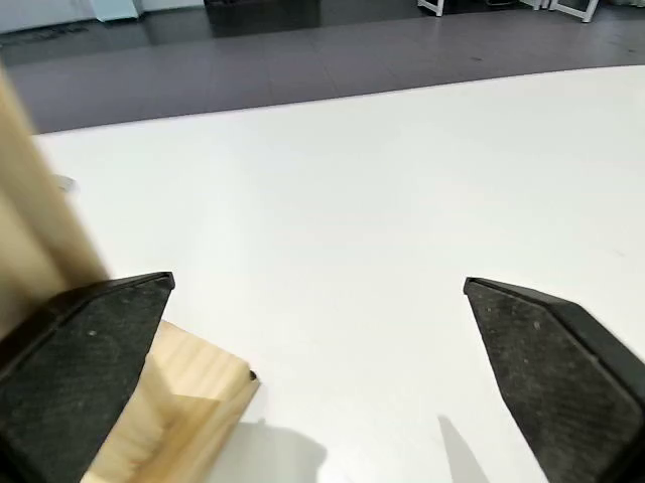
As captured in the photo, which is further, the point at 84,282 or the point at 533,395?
the point at 84,282

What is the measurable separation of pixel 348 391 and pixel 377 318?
0.157 ft

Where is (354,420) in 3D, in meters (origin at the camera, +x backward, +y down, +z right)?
(-0.151, 0.079, 0.016)

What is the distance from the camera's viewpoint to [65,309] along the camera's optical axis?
6.2cm

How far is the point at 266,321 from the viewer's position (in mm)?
192

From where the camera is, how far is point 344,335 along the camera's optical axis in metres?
0.182

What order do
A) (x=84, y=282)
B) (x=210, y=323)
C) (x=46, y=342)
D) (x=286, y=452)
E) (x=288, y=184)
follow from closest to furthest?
(x=46, y=342) < (x=84, y=282) < (x=286, y=452) < (x=210, y=323) < (x=288, y=184)

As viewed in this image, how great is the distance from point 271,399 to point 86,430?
0.106 meters

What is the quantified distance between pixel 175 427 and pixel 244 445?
3.3cm

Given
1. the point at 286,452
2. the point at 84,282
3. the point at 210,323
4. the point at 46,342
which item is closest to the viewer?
the point at 46,342

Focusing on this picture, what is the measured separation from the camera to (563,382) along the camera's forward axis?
0.201 ft

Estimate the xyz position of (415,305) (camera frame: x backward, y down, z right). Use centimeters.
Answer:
(-19.3, 2.9, 6.0)

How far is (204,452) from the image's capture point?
0.135 meters

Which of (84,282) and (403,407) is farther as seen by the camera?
(403,407)

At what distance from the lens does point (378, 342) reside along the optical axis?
0.582ft

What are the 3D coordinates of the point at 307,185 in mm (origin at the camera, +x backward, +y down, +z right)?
(-289, -70, -13)

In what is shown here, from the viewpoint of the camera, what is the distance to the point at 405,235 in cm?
23.7

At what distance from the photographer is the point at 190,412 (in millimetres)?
145

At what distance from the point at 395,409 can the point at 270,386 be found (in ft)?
0.215

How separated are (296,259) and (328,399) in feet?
0.335

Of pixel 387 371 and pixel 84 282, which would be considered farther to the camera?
pixel 387 371

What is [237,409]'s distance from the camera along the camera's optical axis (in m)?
0.152

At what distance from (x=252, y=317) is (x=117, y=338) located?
0.404 feet
